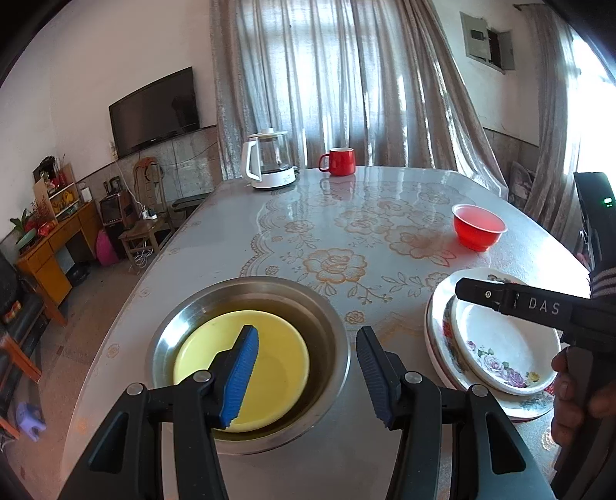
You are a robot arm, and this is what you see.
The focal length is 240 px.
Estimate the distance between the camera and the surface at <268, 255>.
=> 370 mm
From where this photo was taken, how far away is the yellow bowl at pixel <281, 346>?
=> 187 mm
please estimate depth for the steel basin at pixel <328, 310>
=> 199 mm
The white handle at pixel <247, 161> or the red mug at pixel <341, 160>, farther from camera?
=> the red mug
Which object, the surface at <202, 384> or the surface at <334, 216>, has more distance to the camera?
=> the surface at <334, 216>
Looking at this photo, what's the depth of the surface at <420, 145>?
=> 1491 mm
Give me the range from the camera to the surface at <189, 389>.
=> 65 mm
